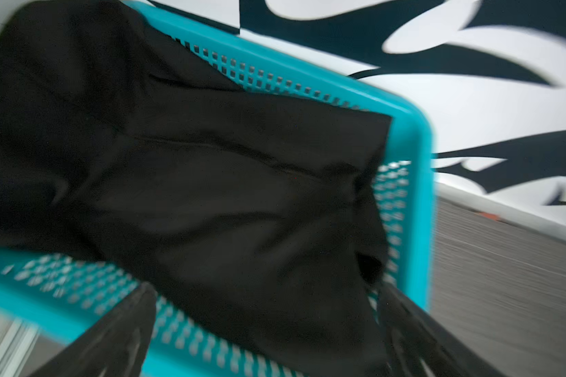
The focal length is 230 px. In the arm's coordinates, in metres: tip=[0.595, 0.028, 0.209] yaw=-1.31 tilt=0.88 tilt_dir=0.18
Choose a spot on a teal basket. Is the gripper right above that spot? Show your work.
Teal basket: pixel (416, 141)
Where the gripper would land: (247, 285)
Error right in the picture ≈ 0.162 m
Error up in the picture ≈ 0.118 m
Picture right, in the arm's axes = (cos(yaw), sin(yaw)) = (cos(-1.31), sin(-1.31)) = (0.258, -0.966)
Picture up, in the arm's axes = (-sin(yaw), cos(yaw)) = (0.966, 0.258)
Move = error right × picture right + error up × picture up = 0.162 × (0.258, -0.966) + 0.118 × (0.966, 0.258) = (0.156, -0.126) m
Goal = tip + move = (0.595, 0.028) + (0.156, -0.126) = (0.751, -0.098) m
Length of the move = √(0.156² + (-0.126)²) = 0.201 m
Lined up (within 0.02 m)? 0.201 ≥ 0.02, so no
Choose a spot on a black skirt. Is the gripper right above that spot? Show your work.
Black skirt: pixel (210, 183)
Where the gripper would land: (247, 285)
Error right in the picture ≈ -0.042 m
Error up in the picture ≈ 0.097 m
Picture right, in the arm's axes = (cos(yaw), sin(yaw)) = (cos(-1.31), sin(-1.31)) = (0.258, -0.966)
Picture up, in the arm's axes = (-sin(yaw), cos(yaw)) = (0.966, 0.258)
Move = error right × picture right + error up × picture up = -0.042 × (0.258, -0.966) + 0.097 × (0.966, 0.258) = (0.083, 0.066) m
Goal = tip + move = (0.595, 0.028) + (0.083, 0.066) = (0.678, 0.094) m
Length of the move = √(0.083² + 0.066²) = 0.106 m
Lined up (within 0.02 m)? 0.106 ≥ 0.02, so no
